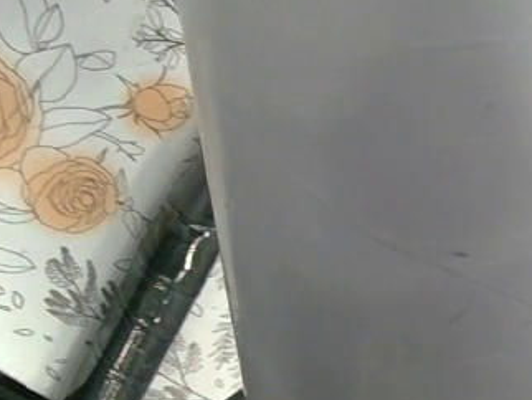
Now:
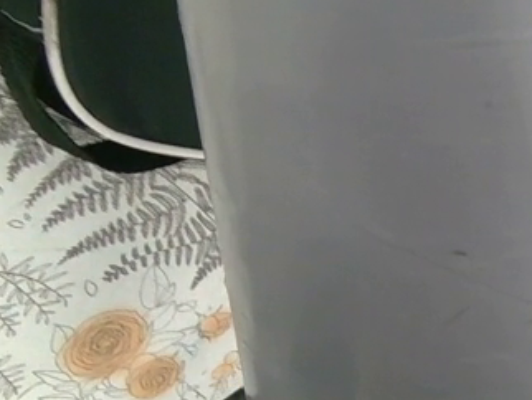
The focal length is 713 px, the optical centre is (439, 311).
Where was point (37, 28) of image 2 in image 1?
hidden
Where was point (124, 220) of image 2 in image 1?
hidden
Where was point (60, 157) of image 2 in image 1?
hidden
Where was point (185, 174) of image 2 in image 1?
hidden
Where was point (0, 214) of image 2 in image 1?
hidden
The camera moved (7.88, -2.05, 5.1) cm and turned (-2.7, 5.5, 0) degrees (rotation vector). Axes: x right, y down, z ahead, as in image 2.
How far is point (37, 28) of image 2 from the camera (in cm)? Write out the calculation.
Match in image 1: hidden, so can't triangulate
Depth ~ 19.3 cm
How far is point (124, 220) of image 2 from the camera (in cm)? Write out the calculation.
Match in image 1: hidden, so can't triangulate
Depth ~ 28.3 cm
